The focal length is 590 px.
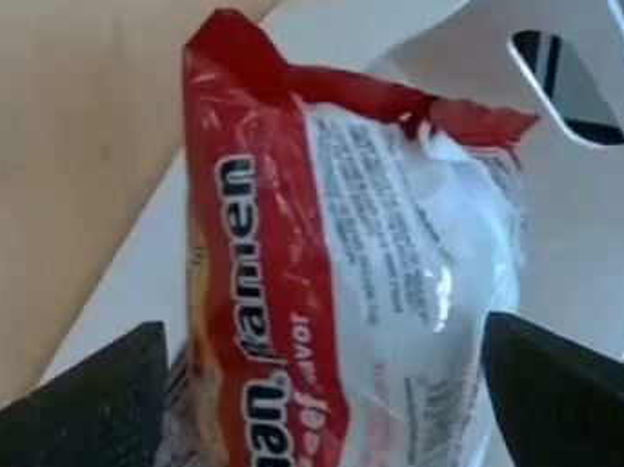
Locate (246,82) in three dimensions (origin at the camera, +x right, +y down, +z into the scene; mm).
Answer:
(-11, -24, 95)

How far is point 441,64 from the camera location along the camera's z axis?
0.608 feet

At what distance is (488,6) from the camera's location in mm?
155

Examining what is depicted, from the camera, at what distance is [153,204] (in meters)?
0.175

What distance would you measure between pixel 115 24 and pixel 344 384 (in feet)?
0.375

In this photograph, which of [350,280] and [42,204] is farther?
[42,204]

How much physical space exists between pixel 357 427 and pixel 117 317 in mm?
89

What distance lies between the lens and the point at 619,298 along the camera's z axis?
0.199m

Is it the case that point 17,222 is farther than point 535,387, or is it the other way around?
point 17,222

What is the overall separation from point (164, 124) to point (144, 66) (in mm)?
17

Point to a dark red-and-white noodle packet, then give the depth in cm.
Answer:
[350,273], 9.6 cm

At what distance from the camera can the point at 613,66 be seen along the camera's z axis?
15.7 cm

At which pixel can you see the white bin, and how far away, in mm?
(586, 146), 186 mm

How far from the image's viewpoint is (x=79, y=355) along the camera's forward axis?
164 millimetres

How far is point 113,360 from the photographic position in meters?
0.088

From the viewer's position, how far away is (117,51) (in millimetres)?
157

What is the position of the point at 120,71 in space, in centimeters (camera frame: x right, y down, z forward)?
(-5.3, -4.4, 15.9)
